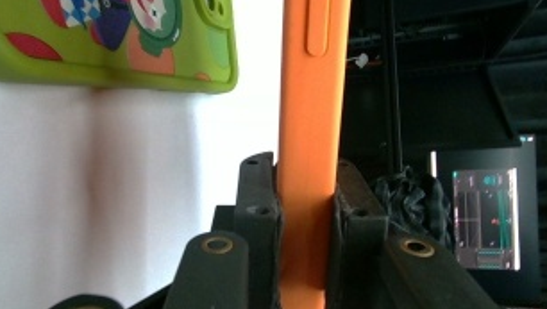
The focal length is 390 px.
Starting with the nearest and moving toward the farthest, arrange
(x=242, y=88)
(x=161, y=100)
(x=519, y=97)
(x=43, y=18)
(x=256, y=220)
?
(x=256, y=220) → (x=43, y=18) → (x=161, y=100) → (x=242, y=88) → (x=519, y=97)

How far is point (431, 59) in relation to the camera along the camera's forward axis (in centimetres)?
226.0

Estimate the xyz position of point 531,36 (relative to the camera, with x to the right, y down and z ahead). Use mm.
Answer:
(1597, -732, 2468)

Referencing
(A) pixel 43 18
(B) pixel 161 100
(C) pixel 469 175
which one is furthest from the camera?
(C) pixel 469 175

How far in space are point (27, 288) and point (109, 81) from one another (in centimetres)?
6.8

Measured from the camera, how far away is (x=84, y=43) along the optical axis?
11.8 cm

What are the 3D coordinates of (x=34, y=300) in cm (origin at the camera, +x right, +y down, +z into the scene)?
(-7.0, 4.3, 10.9)

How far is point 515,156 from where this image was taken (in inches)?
85.57

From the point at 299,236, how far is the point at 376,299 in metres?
0.018

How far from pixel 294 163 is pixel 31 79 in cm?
7.7

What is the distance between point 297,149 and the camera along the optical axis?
73mm

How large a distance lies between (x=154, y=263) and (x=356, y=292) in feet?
0.375

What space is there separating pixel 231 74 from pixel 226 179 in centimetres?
6.4

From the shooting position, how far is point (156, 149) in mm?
171

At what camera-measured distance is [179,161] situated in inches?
7.43

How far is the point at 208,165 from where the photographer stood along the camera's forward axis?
217mm

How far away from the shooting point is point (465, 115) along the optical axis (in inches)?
82.69

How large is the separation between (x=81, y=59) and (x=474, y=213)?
2.474 metres

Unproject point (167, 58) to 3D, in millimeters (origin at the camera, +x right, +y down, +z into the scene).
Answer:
(-45, -41, 162)

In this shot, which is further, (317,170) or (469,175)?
(469,175)

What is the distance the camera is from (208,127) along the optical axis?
0.721 feet

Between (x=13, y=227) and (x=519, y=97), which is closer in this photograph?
(x=13, y=227)

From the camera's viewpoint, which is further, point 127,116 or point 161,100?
point 161,100
